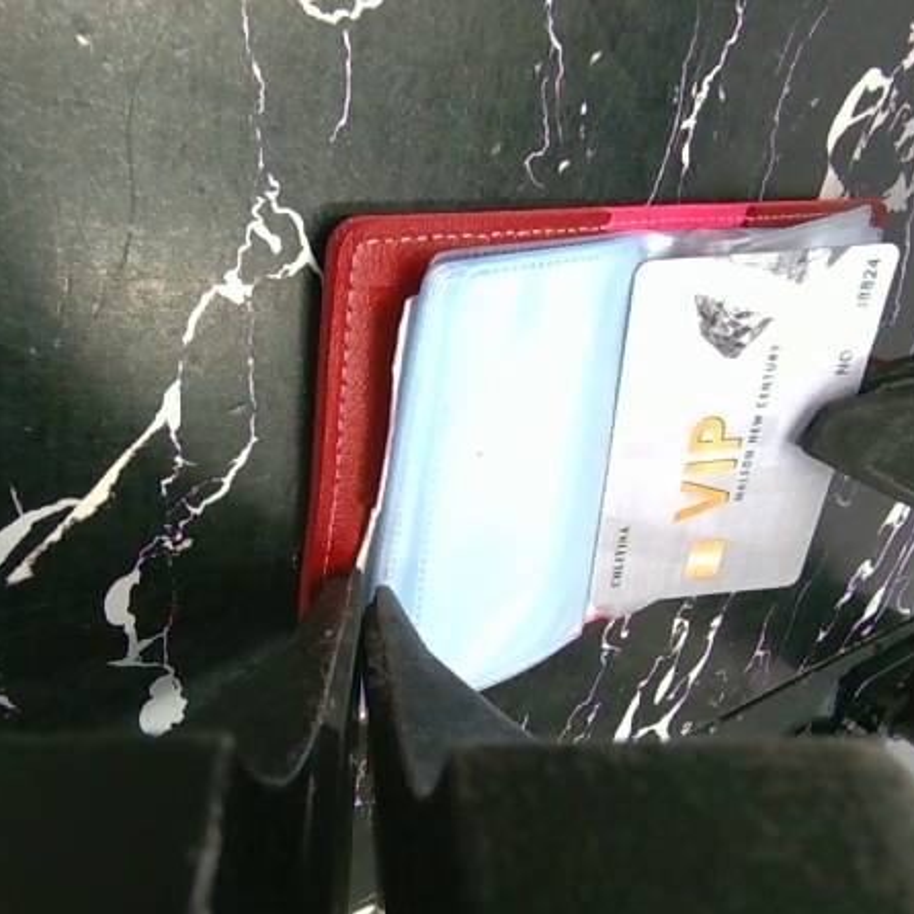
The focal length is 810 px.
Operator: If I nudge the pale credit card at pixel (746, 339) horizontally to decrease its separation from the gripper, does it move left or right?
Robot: left
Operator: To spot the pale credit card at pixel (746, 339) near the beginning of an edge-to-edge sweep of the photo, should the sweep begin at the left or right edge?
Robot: right
